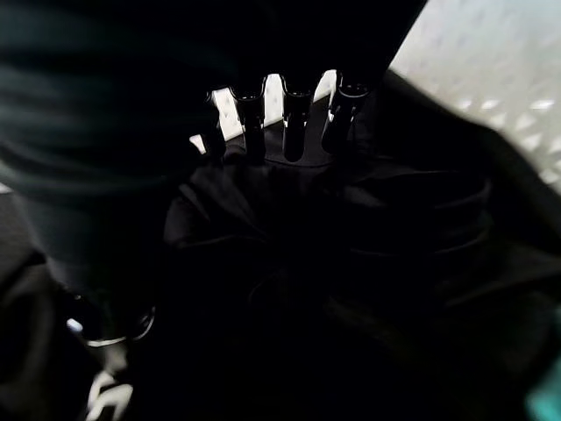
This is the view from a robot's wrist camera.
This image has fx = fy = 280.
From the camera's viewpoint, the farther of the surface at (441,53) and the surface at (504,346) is the surface at (441,53).
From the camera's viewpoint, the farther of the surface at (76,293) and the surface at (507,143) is the surface at (507,143).
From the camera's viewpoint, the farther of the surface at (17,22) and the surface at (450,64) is the surface at (450,64).
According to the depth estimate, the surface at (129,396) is 3.7 inches from the camera.
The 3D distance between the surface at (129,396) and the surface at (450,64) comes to 8.3 inches.
